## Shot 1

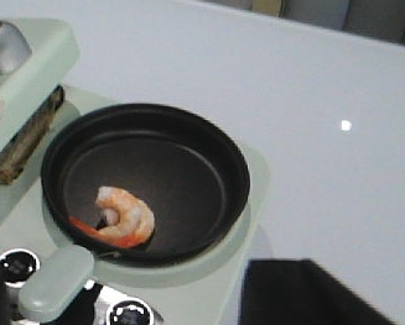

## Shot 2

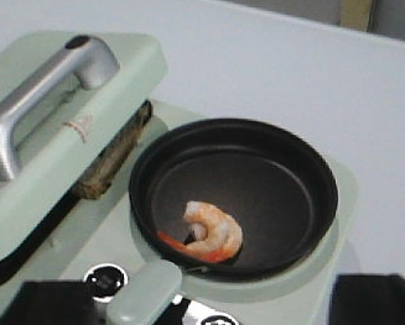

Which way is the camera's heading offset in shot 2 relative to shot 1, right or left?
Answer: left
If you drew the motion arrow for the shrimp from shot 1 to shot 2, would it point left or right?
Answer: right
